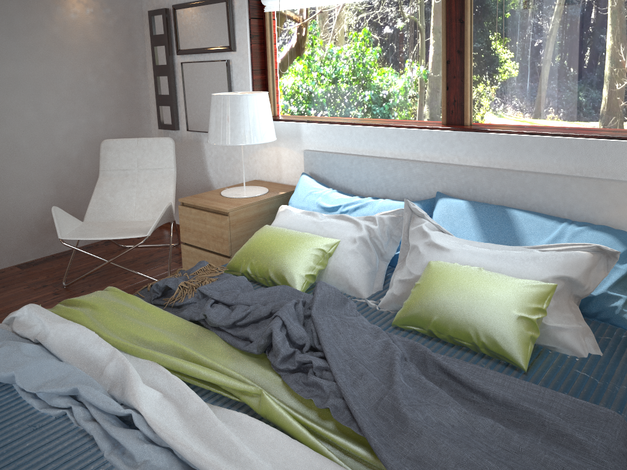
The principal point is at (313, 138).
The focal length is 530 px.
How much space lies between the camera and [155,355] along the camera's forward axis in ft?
5.33

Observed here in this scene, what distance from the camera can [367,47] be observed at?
9.89ft

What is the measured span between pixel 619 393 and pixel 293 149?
2.14 meters

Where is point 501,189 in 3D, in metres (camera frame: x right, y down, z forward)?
(0.86, 0.23, 2.43)

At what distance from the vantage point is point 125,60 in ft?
13.3

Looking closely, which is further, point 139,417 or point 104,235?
point 104,235

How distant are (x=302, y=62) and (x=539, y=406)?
7.94 ft

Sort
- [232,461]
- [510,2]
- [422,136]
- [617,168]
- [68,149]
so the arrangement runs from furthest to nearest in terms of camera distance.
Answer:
1. [68,149]
2. [422,136]
3. [510,2]
4. [617,168]
5. [232,461]

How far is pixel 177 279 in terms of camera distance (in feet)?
7.02

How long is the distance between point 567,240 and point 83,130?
127 inches

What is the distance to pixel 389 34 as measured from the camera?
2913 millimetres

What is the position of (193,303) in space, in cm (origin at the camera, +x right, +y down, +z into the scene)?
(-45, 62, 200)

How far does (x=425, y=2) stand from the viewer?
9.02ft

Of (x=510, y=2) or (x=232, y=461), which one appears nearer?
(x=232, y=461)

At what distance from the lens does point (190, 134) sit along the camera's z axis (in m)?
3.96

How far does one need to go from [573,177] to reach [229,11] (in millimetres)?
2259

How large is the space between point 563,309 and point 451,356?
44 centimetres

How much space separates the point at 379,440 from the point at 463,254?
3.05 feet

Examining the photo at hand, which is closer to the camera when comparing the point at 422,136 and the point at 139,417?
the point at 139,417

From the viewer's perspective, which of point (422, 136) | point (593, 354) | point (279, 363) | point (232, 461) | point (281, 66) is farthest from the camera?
point (281, 66)

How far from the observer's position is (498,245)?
6.63 ft

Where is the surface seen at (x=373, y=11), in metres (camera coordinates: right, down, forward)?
(0.33, -0.70, 2.96)

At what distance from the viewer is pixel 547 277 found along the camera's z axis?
1806 millimetres
